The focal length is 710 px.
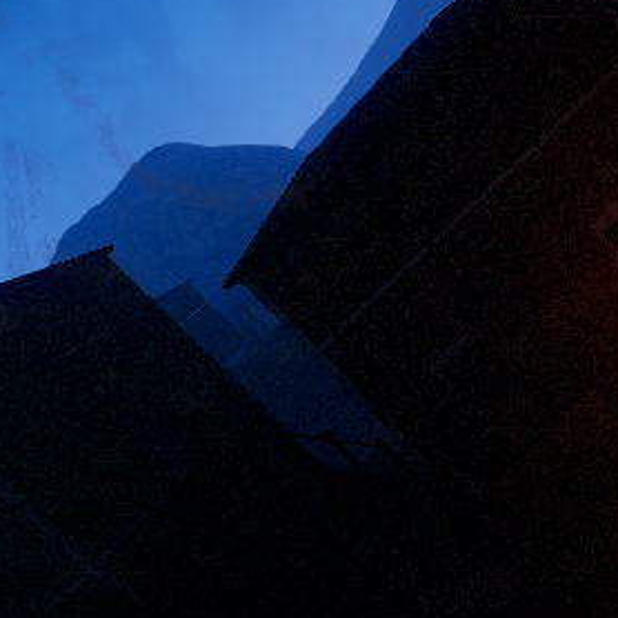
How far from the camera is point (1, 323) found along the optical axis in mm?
17873

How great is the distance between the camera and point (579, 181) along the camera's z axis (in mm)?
11638

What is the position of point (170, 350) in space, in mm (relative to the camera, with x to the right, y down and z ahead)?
(-3683, 1212, 21162)

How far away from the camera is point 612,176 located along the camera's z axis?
37.5ft

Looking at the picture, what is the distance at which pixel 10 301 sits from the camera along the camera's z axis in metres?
18.5

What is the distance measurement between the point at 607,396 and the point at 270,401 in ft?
87.0

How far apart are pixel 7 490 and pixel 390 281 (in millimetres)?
8351

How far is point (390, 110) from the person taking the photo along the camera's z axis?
39.9ft

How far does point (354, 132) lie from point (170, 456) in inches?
550

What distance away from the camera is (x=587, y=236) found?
1182 cm

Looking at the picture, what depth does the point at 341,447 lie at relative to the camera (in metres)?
16.0

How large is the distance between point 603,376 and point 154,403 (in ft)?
37.9

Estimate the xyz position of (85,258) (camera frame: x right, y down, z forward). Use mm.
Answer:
(-5853, -1304, 21254)

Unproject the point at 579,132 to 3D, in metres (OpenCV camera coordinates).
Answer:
(4.54, -2.97, 11.41)

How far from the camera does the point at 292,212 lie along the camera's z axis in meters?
13.2

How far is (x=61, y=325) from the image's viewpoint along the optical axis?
19.1 m
